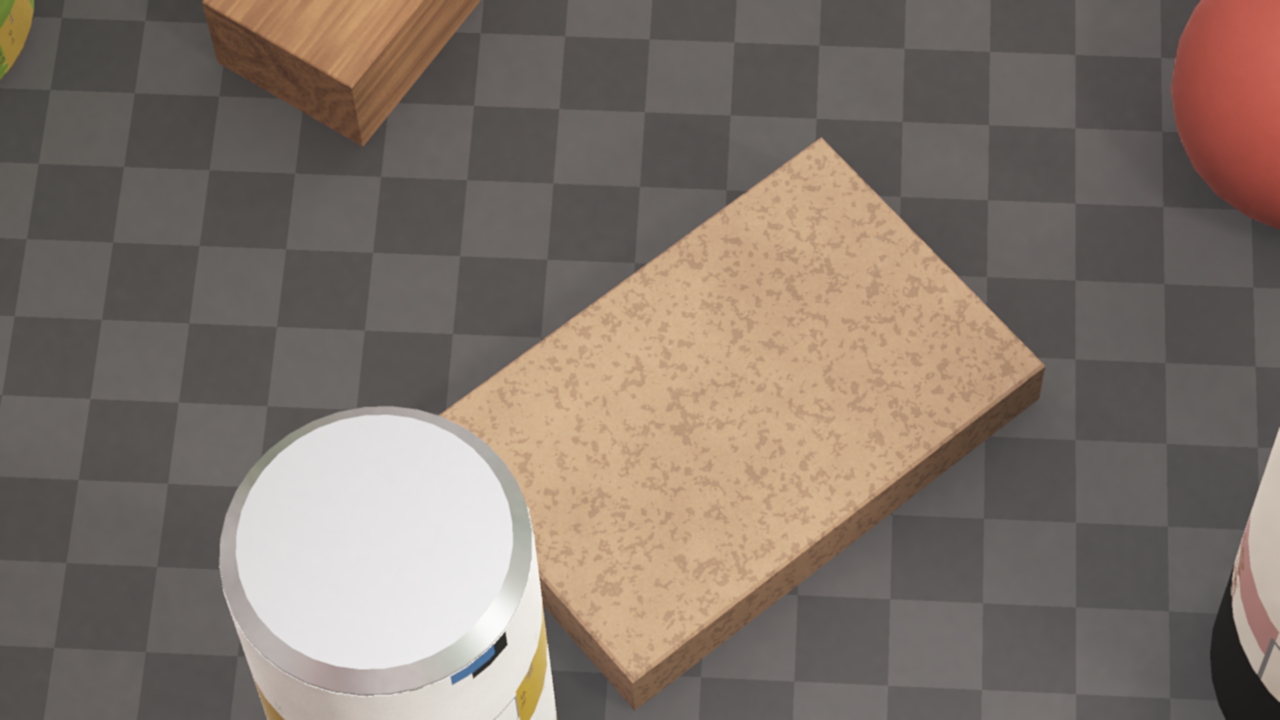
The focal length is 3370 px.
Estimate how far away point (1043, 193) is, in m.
0.88
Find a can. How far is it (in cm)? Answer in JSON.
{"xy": [387, 575], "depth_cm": 70.1}
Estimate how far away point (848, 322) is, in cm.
84.0
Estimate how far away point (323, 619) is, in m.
0.70
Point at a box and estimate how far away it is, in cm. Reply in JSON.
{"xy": [742, 416], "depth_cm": 82.9}
